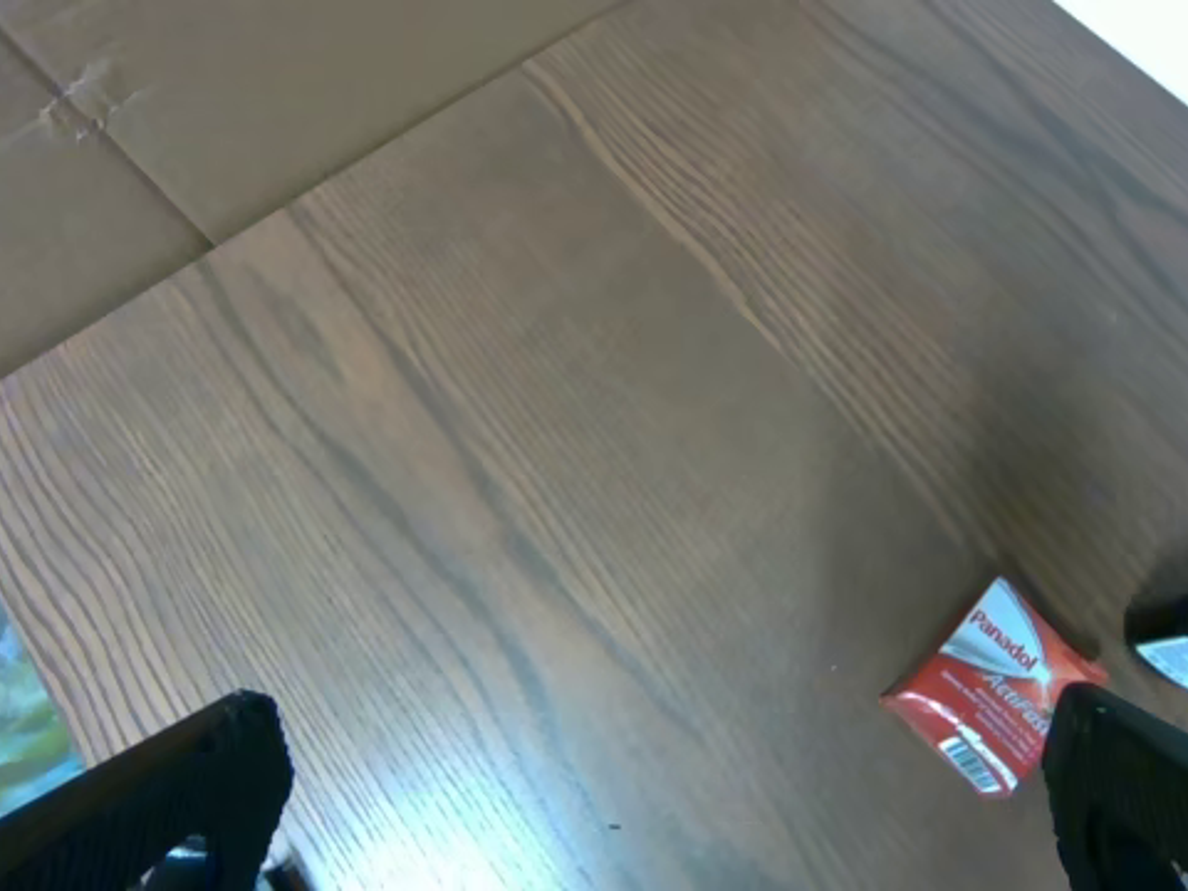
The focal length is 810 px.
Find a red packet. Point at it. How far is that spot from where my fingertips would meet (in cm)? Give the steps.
Where the fingertips would meet: at (639, 731), depth ~ 9.5 cm
Red packet: at (978, 696), depth ~ 39.5 cm
Forward = object depth - fingertip depth = 39.5 - 9.5 = 30.0 cm
Right of the fingertips ~ 16.5 cm
Down from the fingertips ~ 9.0 cm
Distance = sqrt(forward**2 + right**2 + down**2) = sqrt(30.0**2 + 16.5**2 + 9.0**2) = 35.4 cm
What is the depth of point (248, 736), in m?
0.089
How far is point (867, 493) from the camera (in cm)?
46.8
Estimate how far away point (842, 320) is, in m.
0.506
